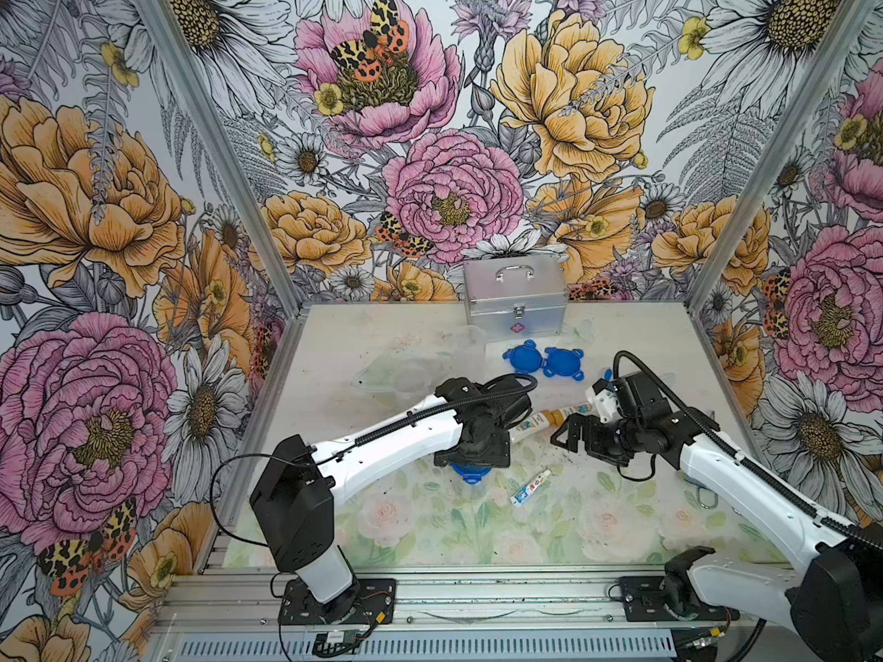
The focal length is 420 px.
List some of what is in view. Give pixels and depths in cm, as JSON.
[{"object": "toothpaste tube front", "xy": [521, 494], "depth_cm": 87.2}, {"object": "blue lid", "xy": [561, 361], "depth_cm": 110.2}]
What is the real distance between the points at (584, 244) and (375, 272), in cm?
58.1
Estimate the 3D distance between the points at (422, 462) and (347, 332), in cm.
45.8
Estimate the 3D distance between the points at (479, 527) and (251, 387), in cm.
66.2
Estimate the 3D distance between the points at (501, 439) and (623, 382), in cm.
22.5
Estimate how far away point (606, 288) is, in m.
1.25
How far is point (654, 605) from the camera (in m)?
0.74
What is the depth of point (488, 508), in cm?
86.3
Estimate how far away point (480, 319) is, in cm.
107.5
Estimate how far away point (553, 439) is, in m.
0.79
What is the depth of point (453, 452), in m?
0.71
